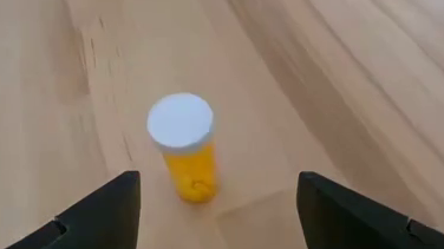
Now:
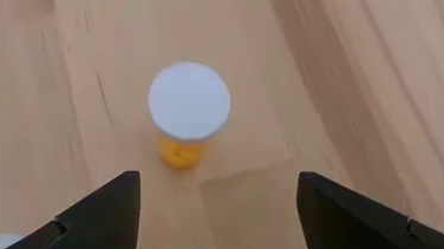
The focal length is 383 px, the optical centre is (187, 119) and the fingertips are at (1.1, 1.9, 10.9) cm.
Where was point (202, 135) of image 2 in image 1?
[193, 145]
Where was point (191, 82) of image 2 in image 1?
[183, 107]
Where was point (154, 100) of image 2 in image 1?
[153, 126]
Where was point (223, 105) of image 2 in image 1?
[207, 118]
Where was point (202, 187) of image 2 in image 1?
[219, 218]
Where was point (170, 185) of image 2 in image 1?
[190, 219]
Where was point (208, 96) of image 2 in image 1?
[195, 113]
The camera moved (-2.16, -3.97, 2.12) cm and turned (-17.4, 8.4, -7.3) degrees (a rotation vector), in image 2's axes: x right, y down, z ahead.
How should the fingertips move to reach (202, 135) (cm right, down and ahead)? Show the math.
Match in image 1: (193, 145)
Lens distortion: small
Corrected for the turn = (193, 145) rotated by (17.4, -8.4, 7.3) degrees = (140, 24)
Shift in y = 24 − 135 = -111 px
Pixels from centre = 24 − 119 = -95 px
Depth = (focal length × move down − pixels from centre × move ahead) / shift = (383 × (-3.97) − (-95) × 2.12) / (-111) = (-1520.51 − (-201.4)) / (-111) = -1319.11 / (-111) = 11.9 cm
Right of the camera = (x − centre x) × depth / focal length = (202 − 187) × 11.9 / 383 = 0.5 cm
Down from the camera = (y − centre y) × depth / focal length = (135 − 119) × 11.9 / 383 = 0.5 cm
From the fingertips = (right, down, depth) − fingertips = (0.5, 0.5, 11.9) − (1.1, 1.9, 10.9) = (-0.6, -1.4, 1.0) cm
Between the fingers? maybe
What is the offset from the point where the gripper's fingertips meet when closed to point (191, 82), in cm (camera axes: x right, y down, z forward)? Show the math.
Match in image 1: (183, 107)
Lens distortion: small
Corrected for the turn = (183, 107) rotated by (17.4, -8.4, 7.3) degrees = (134, -19)
Shift in y = -19 − 82 = -101 px
Pixels from centre = -19 − 119 = -138 px
Depth = (focal length × move down − pixels from centre × move ahead) / shift = (383 × (-3.97) − (-138) × 2.12) / (-101) = (-1520.51 − (-292.56)) / (-101) = -1227.95 / (-101) = 12.2 cm
Right of the camera = (x − centre x) × depth / focal length = (191 − 187) × 12.2 / 383 = 0.1 cm
Down from the camera = (y − centre y) × depth / focal length = (82 − 119) × 12.2 / 383 = -1.2 cm
From the fingertips = (right, down, depth) − fingertips = (0.1, -1.2, 12.2) − (1.1, 1.9, 10.9) = (-1.0, -3.1, 1.3) cm
Between the fingers? no
